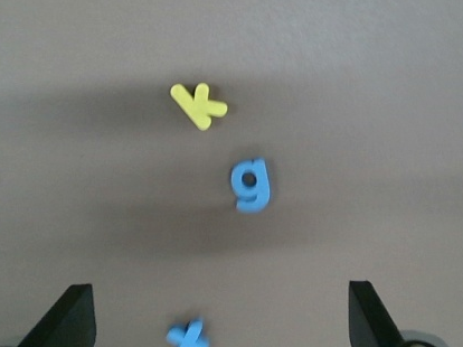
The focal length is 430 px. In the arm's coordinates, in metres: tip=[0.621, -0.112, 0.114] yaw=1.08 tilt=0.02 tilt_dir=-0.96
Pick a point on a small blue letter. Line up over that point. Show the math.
Small blue letter: pixel (253, 194)
Where the gripper would land: (233, 199)
Gap right in the picture ≈ 0.013 m
Gap up in the picture ≈ 0.005 m
Picture right, in the arm's axes = (cos(yaw), sin(yaw)) = (cos(1.08), sin(1.08)) = (0.471, 0.882)
Picture up, in the arm's axes = (-sin(yaw), cos(yaw)) = (-0.882, 0.471)
Move = gap right × picture right + gap up × picture up = 0.013 × (0.471, 0.882) + 0.005 × (-0.882, 0.471) = (0.002, 0.014) m
Goal = tip + move = (0.621, -0.112) + (0.002, 0.014) = (0.623, -0.098) m
Length of the move = √(0.002² + 0.014²) = 0.014 m
Lined up already (within 0.02 m)? 0.014 < 0.02, so yes
